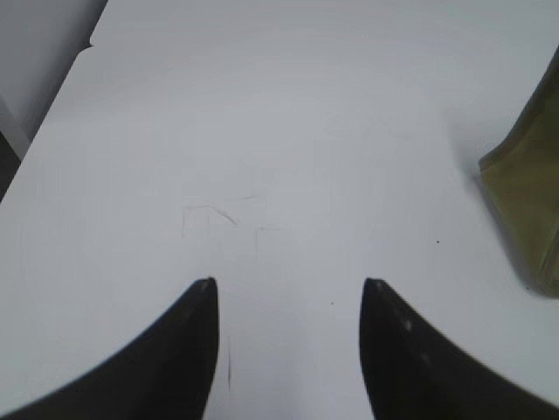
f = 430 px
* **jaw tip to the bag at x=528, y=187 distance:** 33.5 centimeters
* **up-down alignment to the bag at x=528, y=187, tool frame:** down 5.2 centimeters
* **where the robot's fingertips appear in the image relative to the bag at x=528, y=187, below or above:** below
